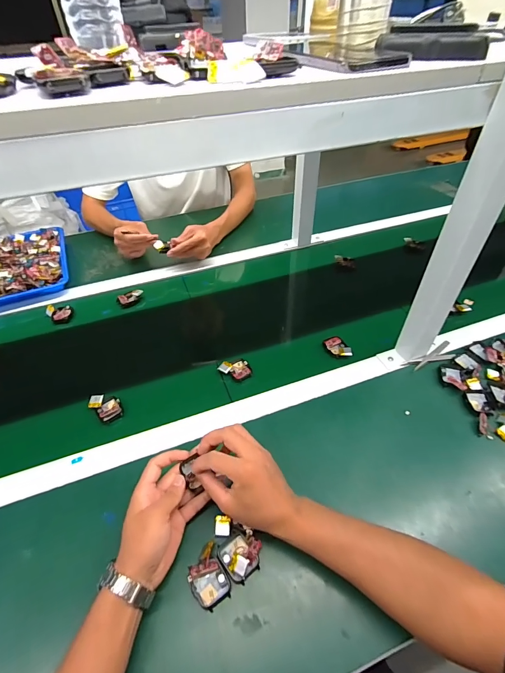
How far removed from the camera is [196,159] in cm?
29.5

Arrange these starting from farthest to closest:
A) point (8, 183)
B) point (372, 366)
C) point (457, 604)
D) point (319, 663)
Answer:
point (372, 366) > point (319, 663) > point (457, 604) > point (8, 183)

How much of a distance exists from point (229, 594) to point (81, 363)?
1054mm

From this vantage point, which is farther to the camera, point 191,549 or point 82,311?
point 82,311

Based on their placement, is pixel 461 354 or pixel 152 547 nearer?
pixel 152 547

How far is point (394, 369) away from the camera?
575 mm

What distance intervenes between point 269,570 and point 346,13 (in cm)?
64.0

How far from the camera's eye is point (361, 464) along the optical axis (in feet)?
1.546

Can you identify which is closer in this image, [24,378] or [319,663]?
[319,663]

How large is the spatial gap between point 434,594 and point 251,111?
0.455m

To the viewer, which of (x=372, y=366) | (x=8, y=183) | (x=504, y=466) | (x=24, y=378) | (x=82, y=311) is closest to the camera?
(x=8, y=183)

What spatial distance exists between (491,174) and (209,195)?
2.638 ft

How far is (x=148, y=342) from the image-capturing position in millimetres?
1273

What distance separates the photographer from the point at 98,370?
124.5 cm

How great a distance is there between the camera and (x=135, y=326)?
1.254 metres

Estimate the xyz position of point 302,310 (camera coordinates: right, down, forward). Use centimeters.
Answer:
(15.3, -7.9, 101.7)

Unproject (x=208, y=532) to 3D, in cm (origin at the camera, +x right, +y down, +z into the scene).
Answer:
(-5.4, 24.1, 41.2)

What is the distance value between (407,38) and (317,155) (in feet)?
1.266

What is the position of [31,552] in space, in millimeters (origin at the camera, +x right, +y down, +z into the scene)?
(-267, 261, 402)

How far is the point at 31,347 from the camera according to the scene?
3.715 feet

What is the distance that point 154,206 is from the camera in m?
1.003

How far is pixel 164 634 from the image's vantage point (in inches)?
13.51

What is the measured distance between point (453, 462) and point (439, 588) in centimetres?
19.9
